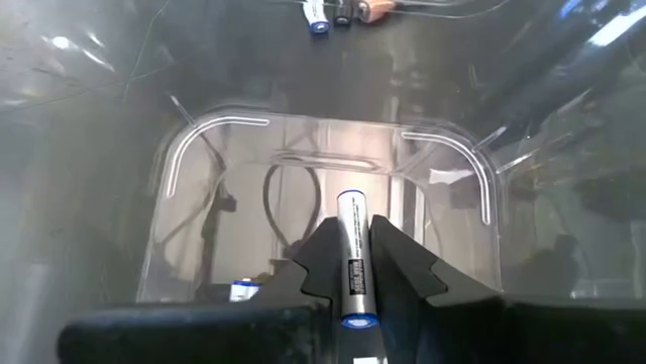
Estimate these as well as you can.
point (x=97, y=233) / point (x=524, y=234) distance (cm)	18.8
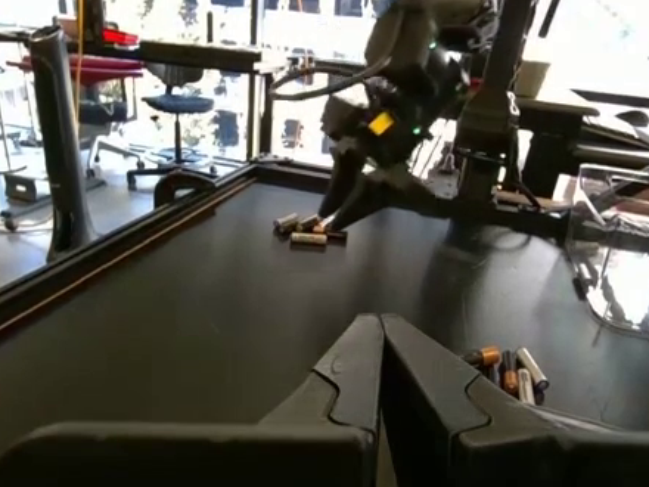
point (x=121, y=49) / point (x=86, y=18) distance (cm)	20.7
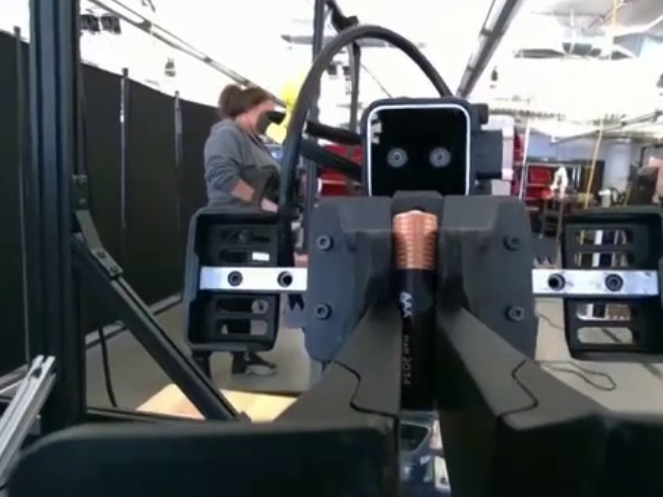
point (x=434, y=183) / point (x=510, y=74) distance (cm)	501.7
